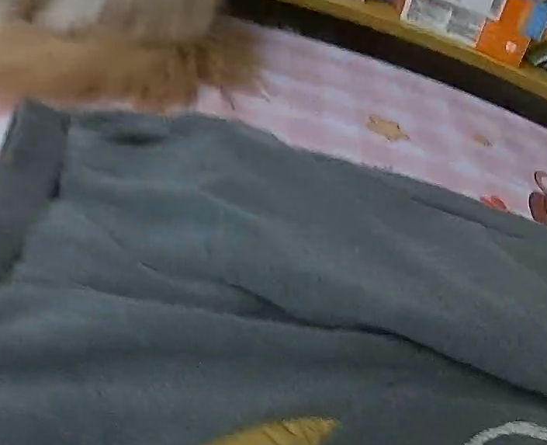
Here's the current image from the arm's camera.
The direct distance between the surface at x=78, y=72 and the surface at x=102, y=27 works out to 38 mm.
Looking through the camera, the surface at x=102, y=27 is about 371 mm away.
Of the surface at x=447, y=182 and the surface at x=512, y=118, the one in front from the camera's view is the surface at x=447, y=182.
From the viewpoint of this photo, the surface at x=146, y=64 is 388 mm away.
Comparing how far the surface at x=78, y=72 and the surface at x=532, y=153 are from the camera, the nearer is the surface at x=78, y=72.
